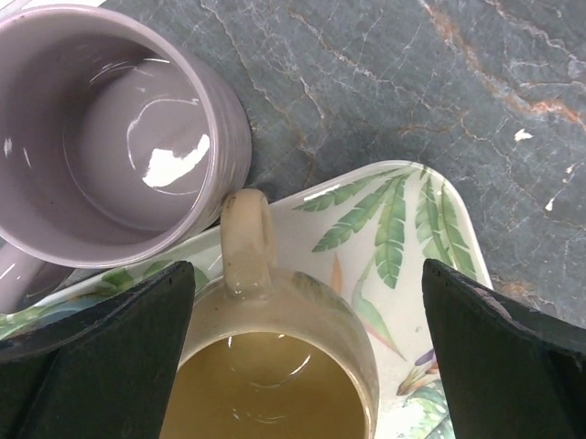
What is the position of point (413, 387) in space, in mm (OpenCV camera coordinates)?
(76, 106, 245)

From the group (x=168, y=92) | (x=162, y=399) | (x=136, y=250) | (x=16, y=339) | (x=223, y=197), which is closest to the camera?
(x=16, y=339)

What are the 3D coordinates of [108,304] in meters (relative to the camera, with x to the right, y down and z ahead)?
(-0.048, 0.022, 0.105)

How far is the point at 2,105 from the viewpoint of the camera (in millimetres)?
152

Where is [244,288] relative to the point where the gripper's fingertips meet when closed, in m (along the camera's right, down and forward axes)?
(-0.024, 0.007, 0.003)

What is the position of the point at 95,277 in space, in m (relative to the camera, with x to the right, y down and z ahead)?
(-0.105, 0.031, 0.215)

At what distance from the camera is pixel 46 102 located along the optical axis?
0.585 ft

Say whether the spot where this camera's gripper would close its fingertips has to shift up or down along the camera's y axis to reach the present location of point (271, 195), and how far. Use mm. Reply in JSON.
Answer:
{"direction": "up", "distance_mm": 33}

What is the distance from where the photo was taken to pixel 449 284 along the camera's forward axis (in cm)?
11.8

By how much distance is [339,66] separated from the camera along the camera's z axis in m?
0.217

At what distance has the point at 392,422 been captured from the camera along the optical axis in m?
0.248

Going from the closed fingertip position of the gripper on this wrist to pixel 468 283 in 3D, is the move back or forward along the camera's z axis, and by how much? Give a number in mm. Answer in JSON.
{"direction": "back", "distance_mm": 34}

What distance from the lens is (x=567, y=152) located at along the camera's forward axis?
0.231 meters

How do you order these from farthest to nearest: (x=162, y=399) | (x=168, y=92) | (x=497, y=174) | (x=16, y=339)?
(x=497, y=174) → (x=168, y=92) → (x=162, y=399) → (x=16, y=339)

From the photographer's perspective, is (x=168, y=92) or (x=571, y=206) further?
(x=571, y=206)

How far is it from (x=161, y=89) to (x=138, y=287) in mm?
129

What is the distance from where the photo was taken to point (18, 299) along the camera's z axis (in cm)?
15.8

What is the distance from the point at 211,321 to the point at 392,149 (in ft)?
0.463

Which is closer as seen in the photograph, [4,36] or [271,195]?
[4,36]

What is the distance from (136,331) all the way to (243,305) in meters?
0.053

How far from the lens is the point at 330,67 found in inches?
8.55

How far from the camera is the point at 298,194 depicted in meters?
0.210

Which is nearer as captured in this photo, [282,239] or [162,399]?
[162,399]

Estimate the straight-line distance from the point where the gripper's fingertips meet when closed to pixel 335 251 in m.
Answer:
0.083

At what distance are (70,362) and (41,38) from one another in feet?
0.405

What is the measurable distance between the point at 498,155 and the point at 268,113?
0.451 feet
